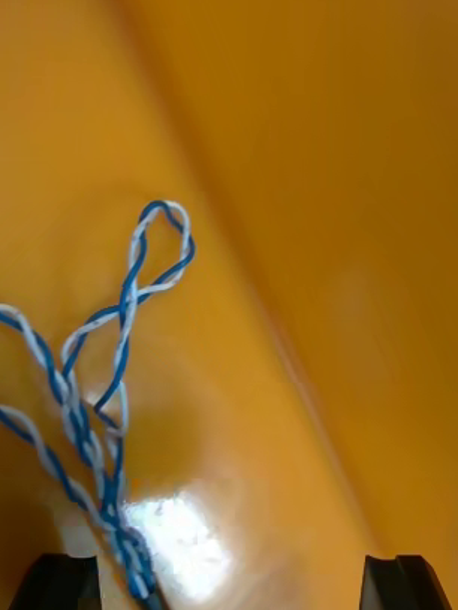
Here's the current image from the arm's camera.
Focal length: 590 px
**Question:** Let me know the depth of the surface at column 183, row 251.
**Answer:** ~10.9 cm.

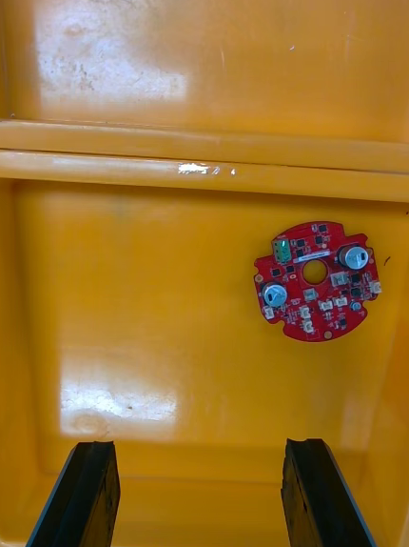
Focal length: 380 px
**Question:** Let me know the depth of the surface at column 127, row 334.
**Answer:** ~30.5 cm.

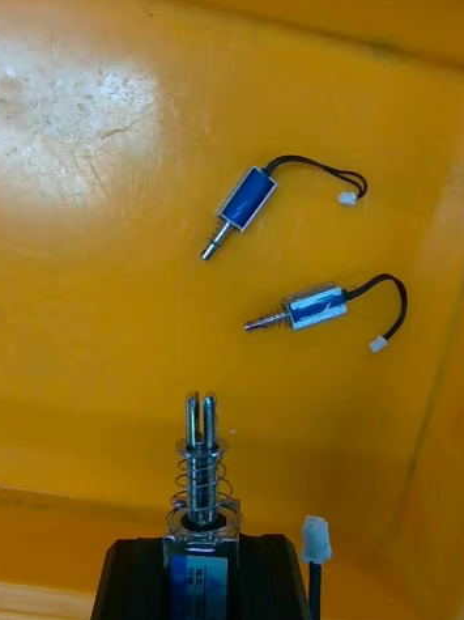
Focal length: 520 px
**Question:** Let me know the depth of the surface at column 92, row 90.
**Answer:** ~24.8 cm.

